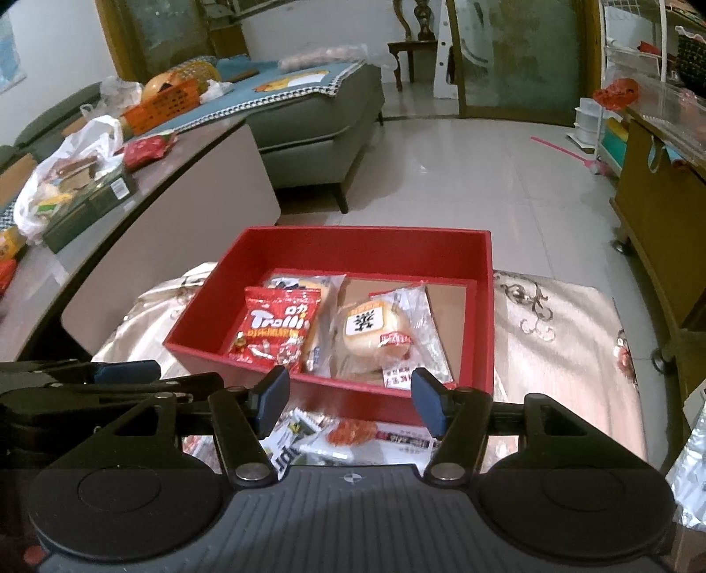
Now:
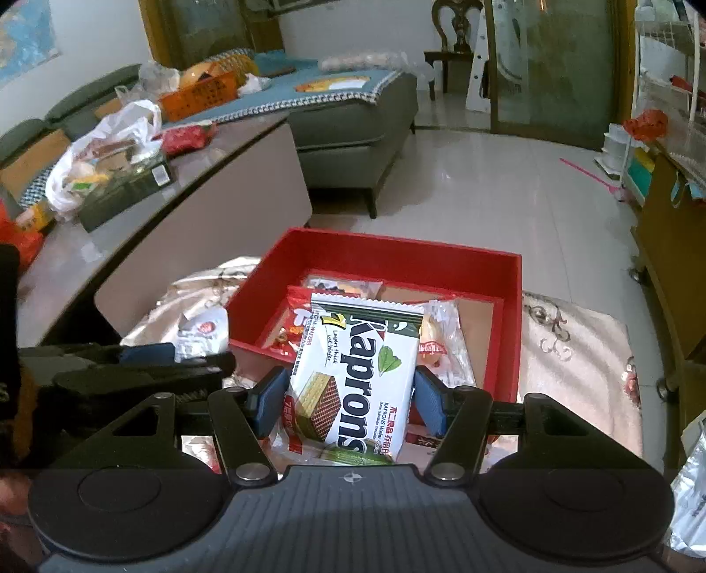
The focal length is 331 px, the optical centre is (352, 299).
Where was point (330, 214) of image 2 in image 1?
[299, 214]
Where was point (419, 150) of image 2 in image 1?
[388, 142]
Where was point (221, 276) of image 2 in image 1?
[184, 284]
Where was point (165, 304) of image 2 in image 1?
[131, 319]
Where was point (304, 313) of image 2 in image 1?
[263, 314]
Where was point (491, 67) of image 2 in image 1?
[456, 53]
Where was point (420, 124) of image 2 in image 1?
[387, 115]
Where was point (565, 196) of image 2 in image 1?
[539, 174]
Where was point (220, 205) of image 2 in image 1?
[182, 213]
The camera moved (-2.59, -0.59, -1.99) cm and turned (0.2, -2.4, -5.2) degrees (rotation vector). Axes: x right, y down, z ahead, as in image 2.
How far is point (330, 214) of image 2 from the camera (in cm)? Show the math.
Match in image 1: (299, 214)
Lens distortion: small
With the camera's turn undone = (299, 214) rotated by (-0.2, 2.4, 5.2) degrees = (321, 212)
Parallax in x = 321 - 330 = -9 px, too small to triangulate
Depth by eye: about 106.9 cm
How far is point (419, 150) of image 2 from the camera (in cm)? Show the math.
Match in image 1: (388, 142)
Lens distortion: too large to triangulate
Depth by eye: about 138.3 cm
